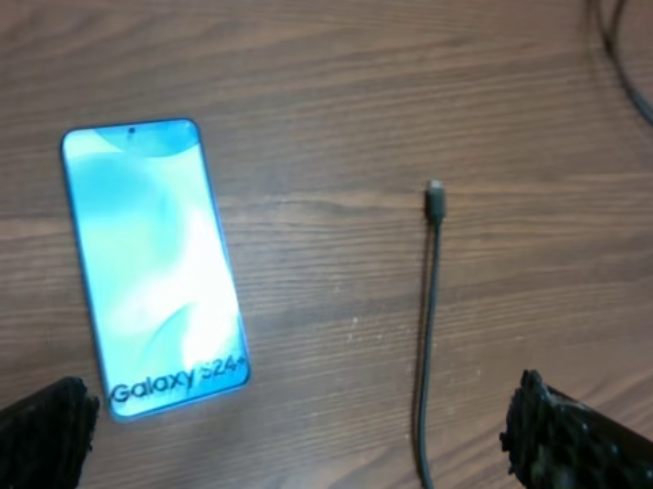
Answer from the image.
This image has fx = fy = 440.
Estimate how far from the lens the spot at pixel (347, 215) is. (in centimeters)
Approximately 29.1 cm.
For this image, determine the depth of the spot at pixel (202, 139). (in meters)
Around 0.265 m.
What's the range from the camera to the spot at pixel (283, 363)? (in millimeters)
Somewhere near 260 mm.
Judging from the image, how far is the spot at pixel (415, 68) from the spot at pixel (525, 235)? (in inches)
It's about 5.9 in.
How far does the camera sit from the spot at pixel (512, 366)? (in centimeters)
Somewhere near 31.8 cm.
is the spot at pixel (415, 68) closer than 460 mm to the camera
Yes
